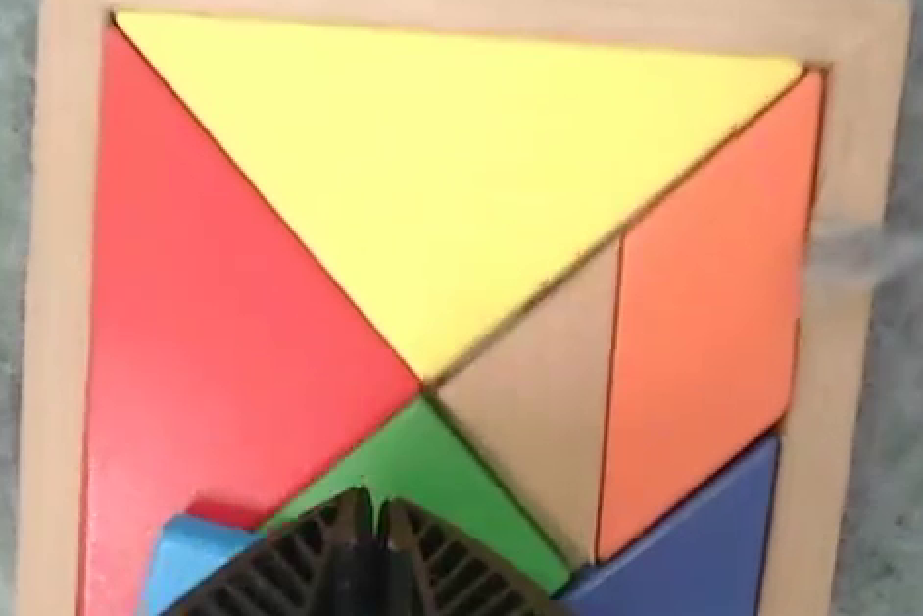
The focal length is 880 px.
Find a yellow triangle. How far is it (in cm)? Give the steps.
Location: (443, 167)
Edge pixels: (433, 380), (459, 34)
Size in pixels = sqrt((459 - 433)^2 + (380 - 34)^2) = 347 px
Actual size ≈ 5.4 cm
Depth = focal length * actual size / size in pixels = 880 * 5.4 / 347 = 13.7 cm
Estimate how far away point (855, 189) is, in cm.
13.3
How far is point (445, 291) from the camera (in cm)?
13.9
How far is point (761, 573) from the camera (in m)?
0.142
